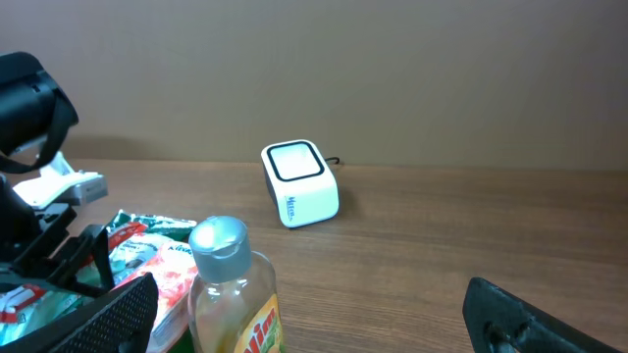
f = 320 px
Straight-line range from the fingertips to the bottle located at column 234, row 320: 10.2cm.
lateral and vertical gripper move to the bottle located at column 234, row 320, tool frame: 4.3cm left / 7.5cm down.
